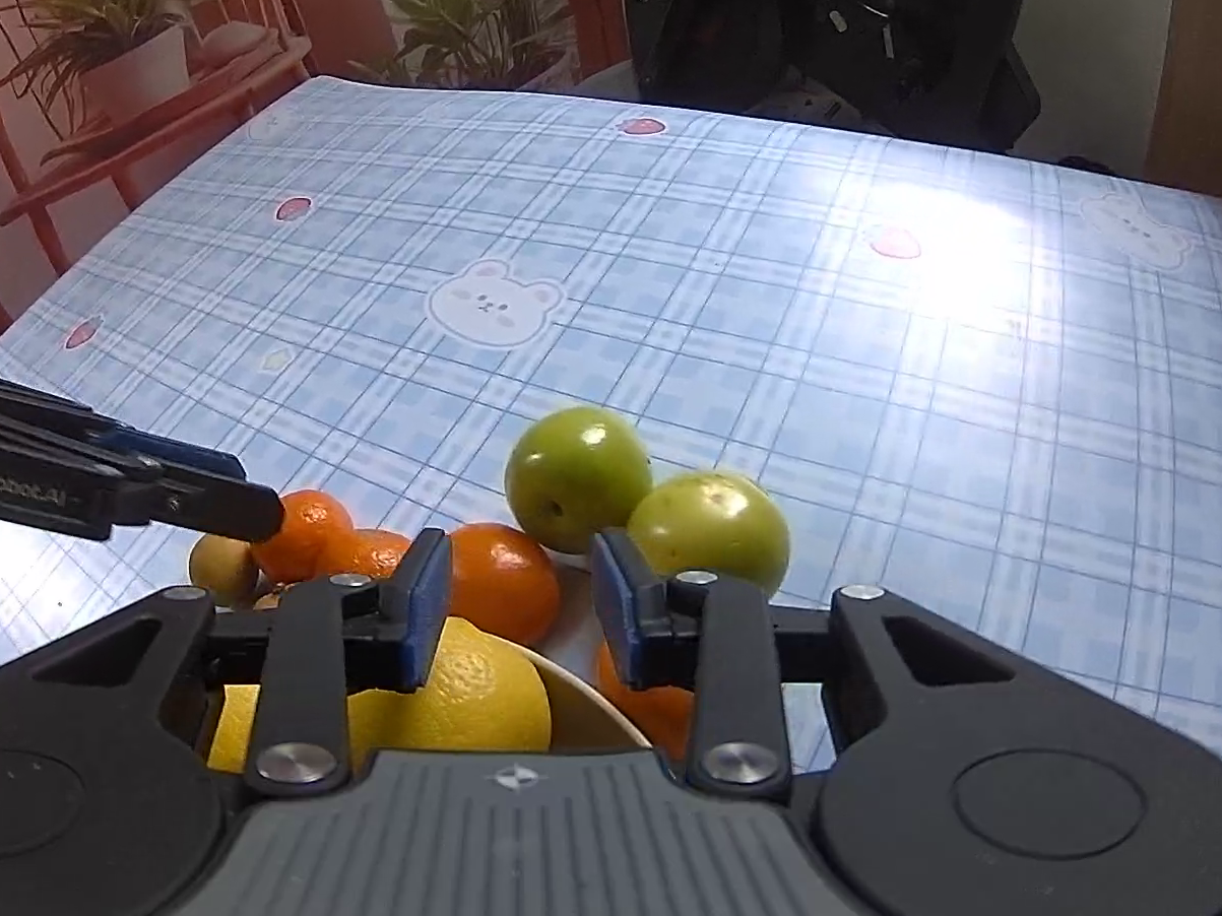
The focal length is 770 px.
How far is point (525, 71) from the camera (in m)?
1.053
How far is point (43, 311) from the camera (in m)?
0.459
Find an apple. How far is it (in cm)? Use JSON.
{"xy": [581, 469], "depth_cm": 21.3}
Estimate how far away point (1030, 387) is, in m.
0.229
